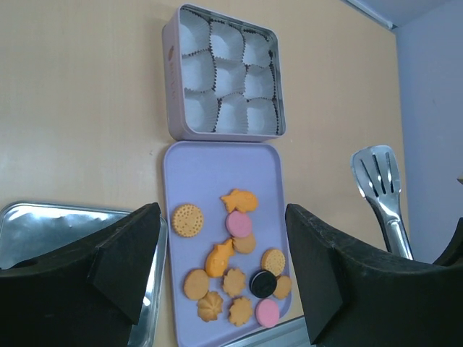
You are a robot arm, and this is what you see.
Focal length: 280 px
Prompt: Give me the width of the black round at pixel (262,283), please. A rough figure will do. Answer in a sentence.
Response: Side to side, the width of the black round at pixel (262,283) is about 0.05 meters.

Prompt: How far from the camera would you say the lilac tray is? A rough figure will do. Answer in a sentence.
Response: In this image, the depth of the lilac tray is roughly 0.44 meters.

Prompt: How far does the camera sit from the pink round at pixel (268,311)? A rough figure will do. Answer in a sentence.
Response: From where the picture was taken, the pink round at pixel (268,311) is about 0.47 meters away.

